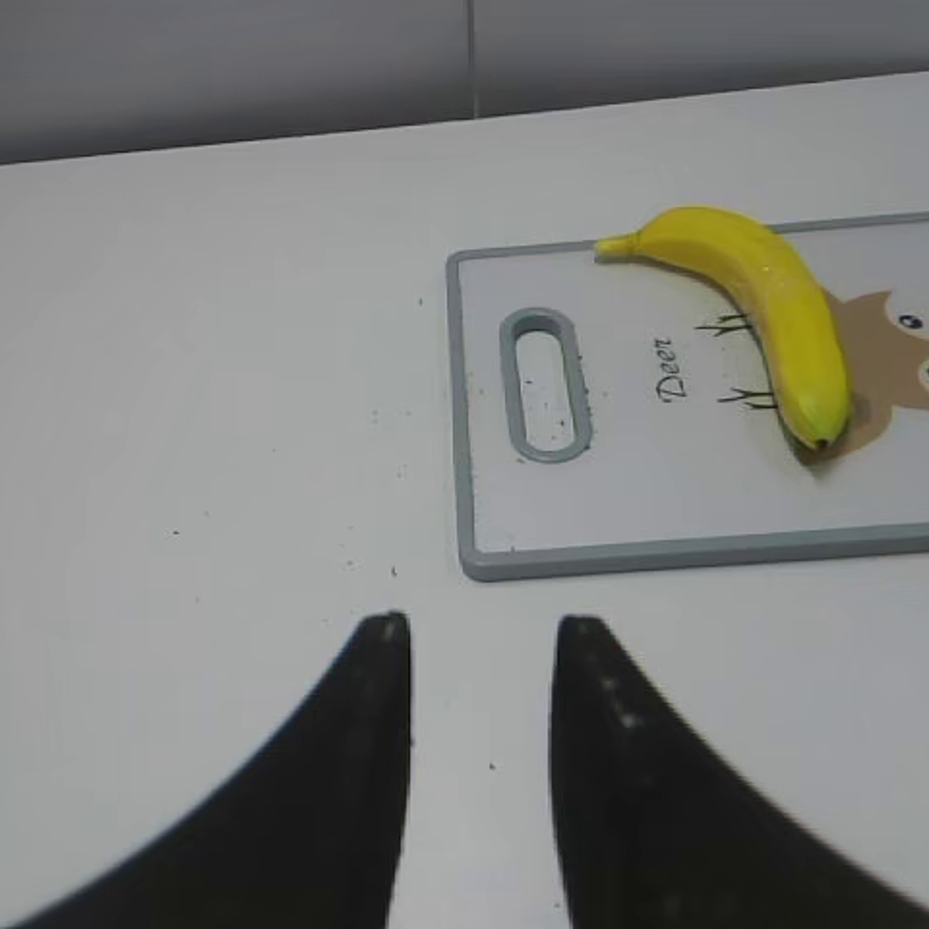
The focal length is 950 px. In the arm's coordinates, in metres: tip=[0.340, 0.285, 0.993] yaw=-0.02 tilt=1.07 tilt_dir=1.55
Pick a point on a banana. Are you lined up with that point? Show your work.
Banana: pixel (736, 252)
Where the gripper would land if lowered straight down: below the image
Error right in the image ≈ 0.137 m
Error up in the image ≈ 0.340 m
Image right, in the arm's axes = (cos(yaw), sin(yaw)) = (cos(-0.02), sin(-0.02)) = (1.000, -0.020)
Image up, in the arm's axes = (-sin(yaw), cos(yaw)) = (0.020, 1.000)
Move = error right × image right + error up × image up = 0.137 × (1.000, -0.020) + 0.340 × (0.020, 1.000) = (0.144, 0.337) m
Target = tip + move = (0.340, 0.285) + (0.144, 0.337) = (0.484, 0.622) m
Length of the move = √(0.144² + 0.337²) = 0.366 m
Lined up (within 0.02 m)? 0.366 ≥ 0.02, so no
